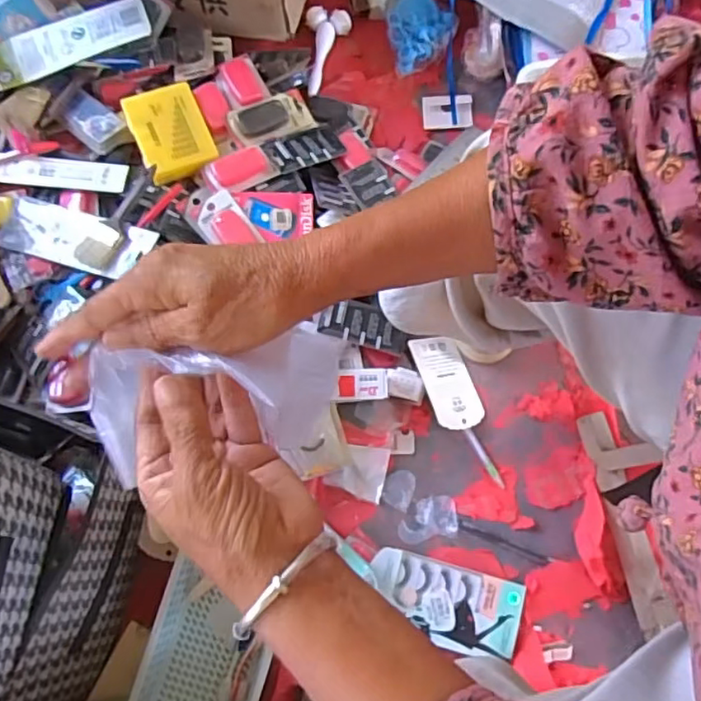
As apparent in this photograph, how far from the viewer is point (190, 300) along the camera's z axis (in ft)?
0.939

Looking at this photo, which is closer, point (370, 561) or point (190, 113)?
point (370, 561)

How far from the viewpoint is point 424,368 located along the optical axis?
76.4 cm

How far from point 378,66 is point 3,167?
1.779ft

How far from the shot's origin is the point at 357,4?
91.9cm

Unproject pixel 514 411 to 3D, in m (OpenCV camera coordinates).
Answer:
(0.208, 0.077, 0.765)

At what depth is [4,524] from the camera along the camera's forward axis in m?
0.498

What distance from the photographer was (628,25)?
86.7 centimetres

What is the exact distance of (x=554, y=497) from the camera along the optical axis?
2.405 feet

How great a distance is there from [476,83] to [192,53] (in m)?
0.404

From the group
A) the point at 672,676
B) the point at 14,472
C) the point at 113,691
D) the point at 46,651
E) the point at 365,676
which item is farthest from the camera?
the point at 113,691

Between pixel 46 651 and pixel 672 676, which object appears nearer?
pixel 672 676

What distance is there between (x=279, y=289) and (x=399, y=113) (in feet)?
2.249

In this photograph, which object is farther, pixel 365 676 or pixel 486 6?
pixel 486 6

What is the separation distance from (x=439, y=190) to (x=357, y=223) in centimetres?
4.5

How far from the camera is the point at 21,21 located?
82.4 centimetres

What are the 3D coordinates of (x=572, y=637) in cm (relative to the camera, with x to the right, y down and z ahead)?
(25.6, 33.0, 68.5)

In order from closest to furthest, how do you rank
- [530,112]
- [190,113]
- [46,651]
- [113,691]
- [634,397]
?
[530,112], [634,397], [46,651], [113,691], [190,113]

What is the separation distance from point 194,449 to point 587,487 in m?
0.592

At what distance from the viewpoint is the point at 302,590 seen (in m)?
0.268

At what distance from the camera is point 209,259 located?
0.957 ft

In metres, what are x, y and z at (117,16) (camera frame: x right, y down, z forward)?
(-0.307, -0.441, 0.819)

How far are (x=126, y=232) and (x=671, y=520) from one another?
657 millimetres
